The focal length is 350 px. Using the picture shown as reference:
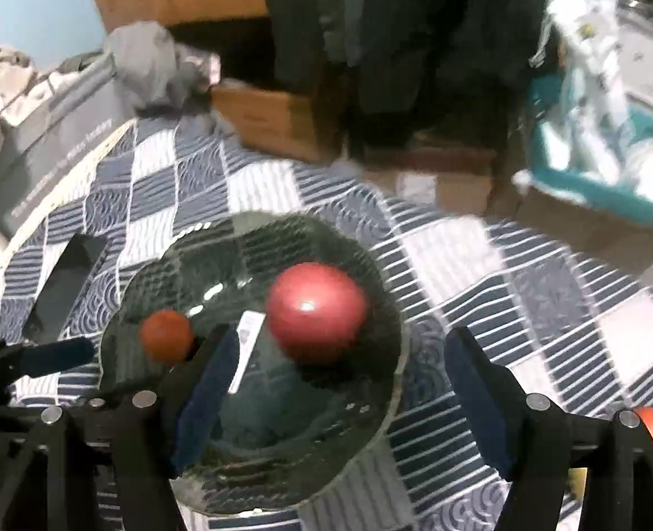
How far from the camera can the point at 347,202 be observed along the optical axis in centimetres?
33.5

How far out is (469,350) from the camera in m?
0.097

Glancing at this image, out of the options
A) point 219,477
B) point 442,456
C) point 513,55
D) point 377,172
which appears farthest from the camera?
point 377,172

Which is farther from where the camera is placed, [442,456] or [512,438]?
[442,456]

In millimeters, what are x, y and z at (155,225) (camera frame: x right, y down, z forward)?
(-201, -44, 370)

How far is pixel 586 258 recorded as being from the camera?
257 mm

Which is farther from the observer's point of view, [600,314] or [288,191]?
[288,191]

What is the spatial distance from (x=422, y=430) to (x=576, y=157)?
1.555 feet

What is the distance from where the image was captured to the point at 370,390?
23.9 cm

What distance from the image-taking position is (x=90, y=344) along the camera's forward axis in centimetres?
18.8

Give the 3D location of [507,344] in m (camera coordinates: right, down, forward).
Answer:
(0.140, 0.063, 0.239)

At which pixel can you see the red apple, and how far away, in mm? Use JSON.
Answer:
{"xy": [316, 319], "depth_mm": 223}

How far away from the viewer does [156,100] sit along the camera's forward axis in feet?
2.147

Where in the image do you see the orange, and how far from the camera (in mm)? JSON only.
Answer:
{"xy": [165, 336], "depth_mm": 247}

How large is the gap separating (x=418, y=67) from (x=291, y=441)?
515 millimetres

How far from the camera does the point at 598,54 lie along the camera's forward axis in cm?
29.2

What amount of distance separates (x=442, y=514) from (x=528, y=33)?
583 millimetres

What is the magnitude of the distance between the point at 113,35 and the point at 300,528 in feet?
3.201

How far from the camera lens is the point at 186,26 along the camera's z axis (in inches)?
28.23

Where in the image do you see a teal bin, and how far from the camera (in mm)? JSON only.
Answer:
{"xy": [613, 194], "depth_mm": 344}
